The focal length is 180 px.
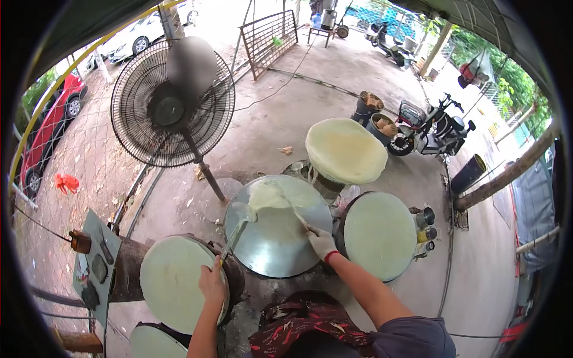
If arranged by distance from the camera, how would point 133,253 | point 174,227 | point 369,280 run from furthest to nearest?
point 174,227 → point 133,253 → point 369,280

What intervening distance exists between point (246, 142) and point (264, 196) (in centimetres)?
127.6

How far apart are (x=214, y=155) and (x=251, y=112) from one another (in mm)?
715

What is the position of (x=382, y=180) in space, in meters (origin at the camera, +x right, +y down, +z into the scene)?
(1.042, -0.016, 1.833)

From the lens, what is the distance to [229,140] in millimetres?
1819

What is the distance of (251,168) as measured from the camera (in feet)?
5.424

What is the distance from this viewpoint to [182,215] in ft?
4.518

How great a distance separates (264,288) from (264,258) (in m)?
0.840

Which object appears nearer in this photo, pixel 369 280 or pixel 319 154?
pixel 369 280

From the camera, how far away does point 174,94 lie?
486mm

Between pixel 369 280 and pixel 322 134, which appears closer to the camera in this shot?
pixel 369 280

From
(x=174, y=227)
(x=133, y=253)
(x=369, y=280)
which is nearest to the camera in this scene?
(x=369, y=280)

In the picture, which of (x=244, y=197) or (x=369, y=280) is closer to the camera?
(x=369, y=280)

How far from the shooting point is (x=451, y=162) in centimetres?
219.6

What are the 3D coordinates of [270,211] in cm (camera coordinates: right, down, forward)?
(-6.2, 10.8, 65.3)

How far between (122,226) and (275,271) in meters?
1.803

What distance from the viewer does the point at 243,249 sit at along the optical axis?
1.971 feet

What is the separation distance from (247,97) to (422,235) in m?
2.444

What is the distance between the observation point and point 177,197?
144.4cm

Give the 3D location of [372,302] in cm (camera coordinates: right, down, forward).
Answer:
(19.9, 28.3, 32.7)

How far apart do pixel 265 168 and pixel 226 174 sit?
1.200 feet

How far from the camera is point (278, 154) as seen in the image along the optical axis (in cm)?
175.4

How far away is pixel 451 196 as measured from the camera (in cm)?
189.8
